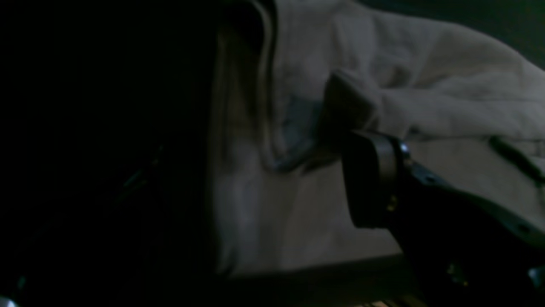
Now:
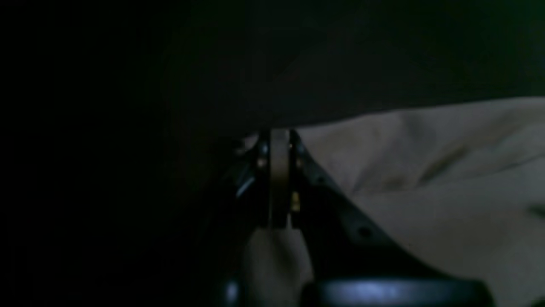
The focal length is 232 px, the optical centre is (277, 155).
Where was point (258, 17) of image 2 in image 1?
out of view
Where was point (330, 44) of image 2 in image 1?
out of view
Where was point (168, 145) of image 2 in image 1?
out of view
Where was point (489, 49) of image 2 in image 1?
out of view
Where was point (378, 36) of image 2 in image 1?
out of view
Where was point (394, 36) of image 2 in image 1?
out of view
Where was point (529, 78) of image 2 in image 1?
[495, 23]
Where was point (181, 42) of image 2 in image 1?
out of view
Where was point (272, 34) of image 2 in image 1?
out of view
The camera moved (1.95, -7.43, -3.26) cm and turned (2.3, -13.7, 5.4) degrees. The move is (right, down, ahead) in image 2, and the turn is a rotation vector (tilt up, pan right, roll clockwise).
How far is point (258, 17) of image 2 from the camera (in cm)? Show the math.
Match in image 1: out of view, so can't triangulate
Depth ≈ 19.0 cm
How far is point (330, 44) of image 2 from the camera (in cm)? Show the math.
Match in image 1: out of view, so can't triangulate
Depth ≈ 19.1 cm
